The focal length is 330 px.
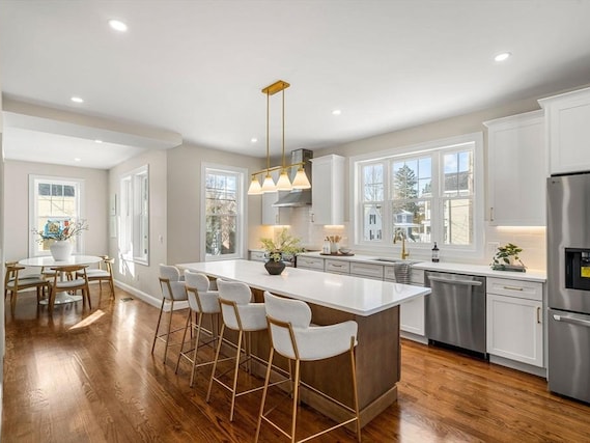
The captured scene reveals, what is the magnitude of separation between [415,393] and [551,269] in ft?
5.09

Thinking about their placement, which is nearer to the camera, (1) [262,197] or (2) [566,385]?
(2) [566,385]

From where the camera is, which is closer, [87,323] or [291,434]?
[291,434]

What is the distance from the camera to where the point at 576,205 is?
8.40 ft

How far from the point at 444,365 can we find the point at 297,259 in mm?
2691

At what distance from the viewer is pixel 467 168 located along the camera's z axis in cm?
401

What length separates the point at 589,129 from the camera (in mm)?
2566

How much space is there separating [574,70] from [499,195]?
4.15 ft

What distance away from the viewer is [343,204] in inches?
208

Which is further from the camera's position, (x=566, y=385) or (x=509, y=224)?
(x=509, y=224)

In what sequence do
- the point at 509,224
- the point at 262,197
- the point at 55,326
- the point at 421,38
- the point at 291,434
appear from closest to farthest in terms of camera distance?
the point at 291,434
the point at 421,38
the point at 509,224
the point at 55,326
the point at 262,197

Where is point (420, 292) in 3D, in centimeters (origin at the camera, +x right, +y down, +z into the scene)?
(92, 51, 236)

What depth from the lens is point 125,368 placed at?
3224 mm

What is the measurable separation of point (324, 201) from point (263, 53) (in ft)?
9.63

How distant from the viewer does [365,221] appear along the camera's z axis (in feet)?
16.8

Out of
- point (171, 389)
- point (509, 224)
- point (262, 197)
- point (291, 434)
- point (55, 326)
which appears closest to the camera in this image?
point (291, 434)

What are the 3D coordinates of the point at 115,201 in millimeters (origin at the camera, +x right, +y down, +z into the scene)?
(-4027, -444, 7499)

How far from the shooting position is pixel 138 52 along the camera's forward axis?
262 cm

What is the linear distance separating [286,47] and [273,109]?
136 cm

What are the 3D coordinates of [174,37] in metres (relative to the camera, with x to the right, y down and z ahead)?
(-0.87, -1.34, 2.42)

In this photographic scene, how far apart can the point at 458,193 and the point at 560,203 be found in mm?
1463

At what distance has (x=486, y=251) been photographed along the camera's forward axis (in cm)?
374

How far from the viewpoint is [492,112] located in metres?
3.70
